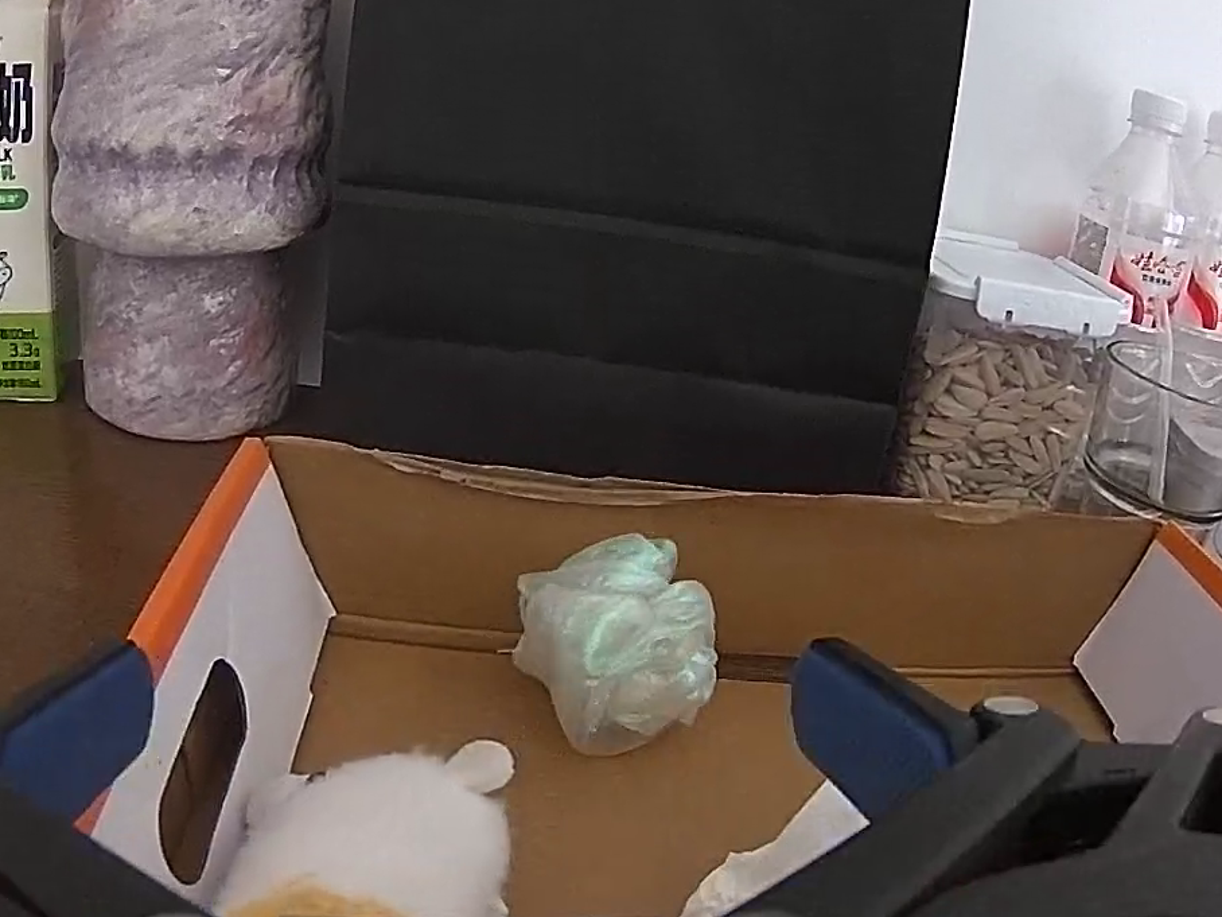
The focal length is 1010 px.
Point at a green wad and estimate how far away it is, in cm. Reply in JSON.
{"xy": [618, 644], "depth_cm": 27.4}
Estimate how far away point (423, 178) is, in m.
0.414
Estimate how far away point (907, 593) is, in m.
0.322
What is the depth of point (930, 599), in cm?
32.3
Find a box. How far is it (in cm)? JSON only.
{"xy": [1116, 540], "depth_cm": 31.1}
